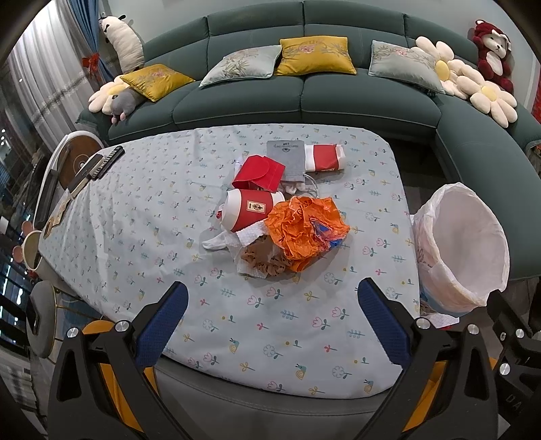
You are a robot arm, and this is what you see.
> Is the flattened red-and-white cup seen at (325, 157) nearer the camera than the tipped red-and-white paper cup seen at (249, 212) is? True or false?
False.
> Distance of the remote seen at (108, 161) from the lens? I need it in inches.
24 in.
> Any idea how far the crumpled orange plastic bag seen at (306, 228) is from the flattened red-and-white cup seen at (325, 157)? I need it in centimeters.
19 cm.
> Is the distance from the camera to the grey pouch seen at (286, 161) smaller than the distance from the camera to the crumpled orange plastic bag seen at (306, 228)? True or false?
False.
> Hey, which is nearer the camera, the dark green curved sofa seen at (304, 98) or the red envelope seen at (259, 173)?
The red envelope.
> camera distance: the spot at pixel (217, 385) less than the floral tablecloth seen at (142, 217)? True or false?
True.
